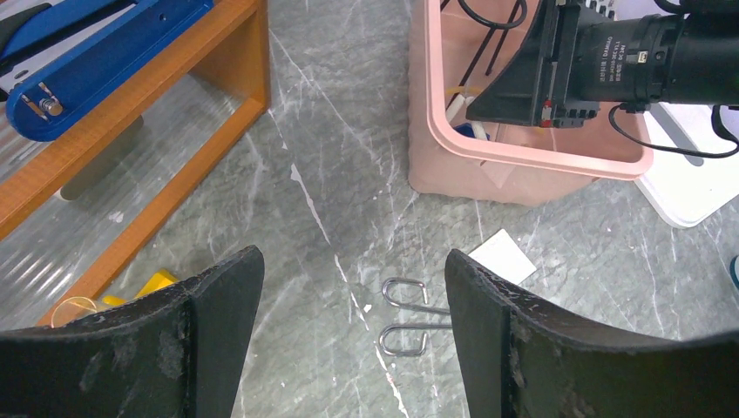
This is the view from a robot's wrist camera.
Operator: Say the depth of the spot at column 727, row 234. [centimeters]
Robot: approx. 51.9 centimeters
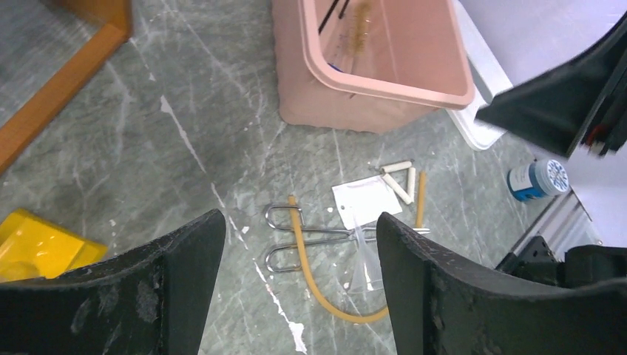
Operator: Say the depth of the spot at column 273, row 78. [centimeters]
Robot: approx. 42.5 centimeters
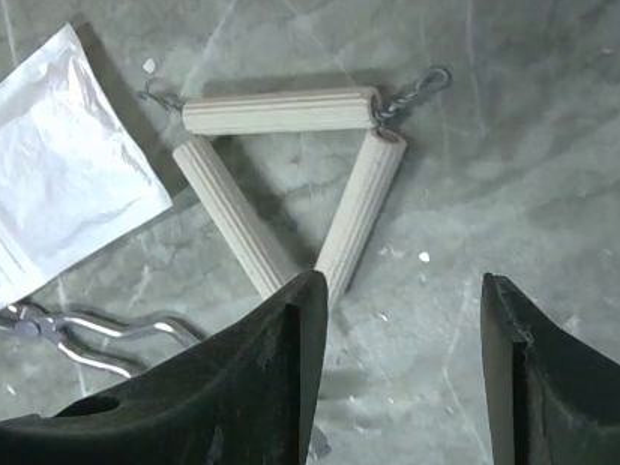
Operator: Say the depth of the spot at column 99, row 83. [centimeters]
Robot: approx. 20.5 centimeters
